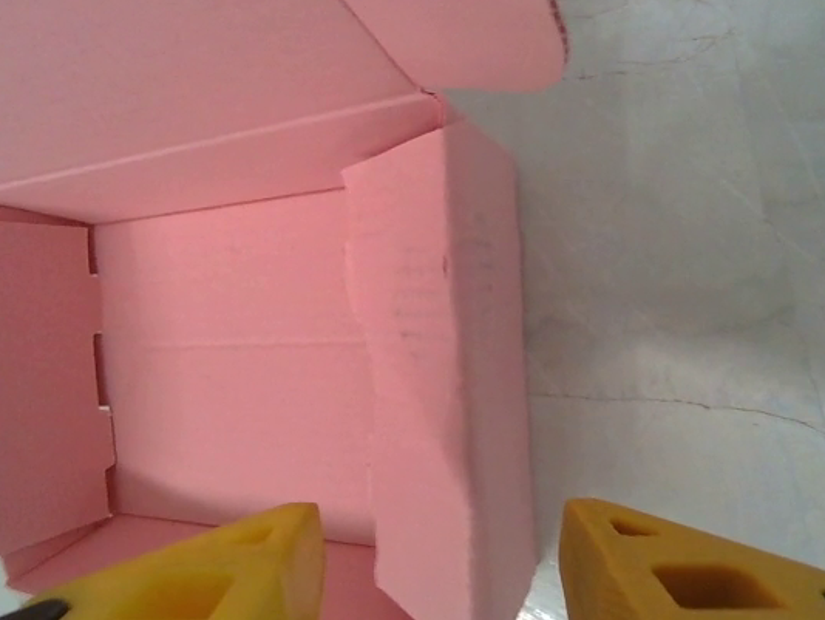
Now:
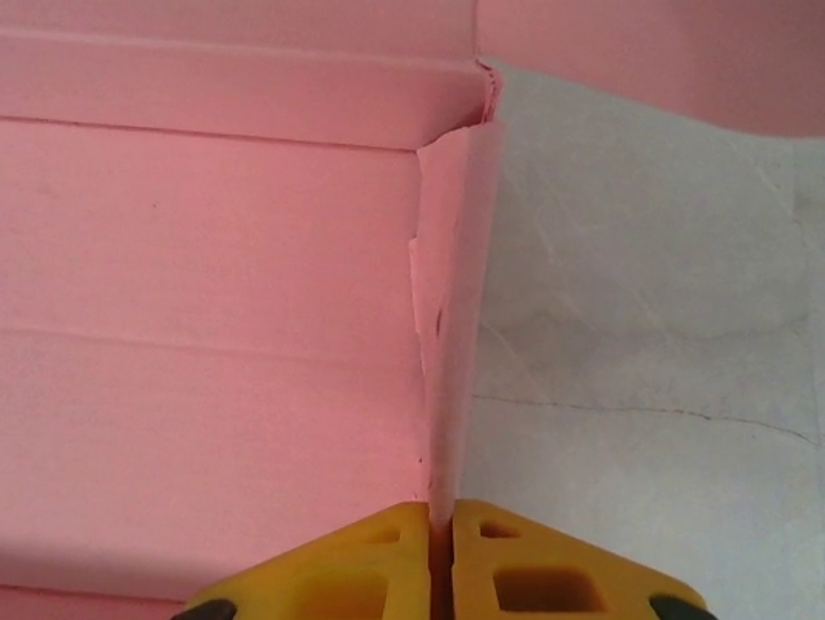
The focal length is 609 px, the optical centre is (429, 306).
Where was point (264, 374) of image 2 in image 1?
[354, 376]
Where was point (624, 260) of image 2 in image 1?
[612, 270]
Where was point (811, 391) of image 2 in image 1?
[810, 380]
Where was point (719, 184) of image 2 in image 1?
[687, 198]
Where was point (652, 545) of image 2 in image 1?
hidden
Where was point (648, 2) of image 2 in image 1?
[606, 64]
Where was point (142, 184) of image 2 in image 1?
[278, 247]
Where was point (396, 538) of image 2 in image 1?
on the gripper
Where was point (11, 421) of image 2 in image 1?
[208, 412]
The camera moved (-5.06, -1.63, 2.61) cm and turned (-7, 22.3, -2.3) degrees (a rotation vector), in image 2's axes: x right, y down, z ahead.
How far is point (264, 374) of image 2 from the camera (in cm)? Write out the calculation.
Match in image 1: (354, 376)
Lens distortion: small
With the camera's turn undone = (354, 376) rotated by (7, -22.3, 2.3) degrees = (87, 296)
Shift in x = 87 − 264 = -177 px
Pixels from centre = 87 − 429 = -342 px
Depth = (focal length × move right − pixels from centre × move ahead) ÷ shift = (609 × (-5.06) − (-342) × 2.61) ÷ (-177) = (-3081.54 − (-892.62)) ÷ (-177) = -2188.92 ÷ (-177) = 12.4 cm
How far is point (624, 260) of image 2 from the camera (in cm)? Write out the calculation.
Match in image 1: (612, 270)
Lens distortion: small
With the camera's turn undone = (612, 270) rotated by (7, -22.3, 2.3) degrees = (373, 199)
Shift in x = 373 − 624 = -251 px
Pixels from centre = 373 − 429 = -56 px
Depth = (focal length × move right − pixels from centre × move ahead) ÷ shift = (609 × (-5.06) − (-56) × 2.61) ÷ (-251) = (-3081.54 − (-146.16)) ÷ (-251) = -2935.38 ÷ (-251) = 11.7 cm
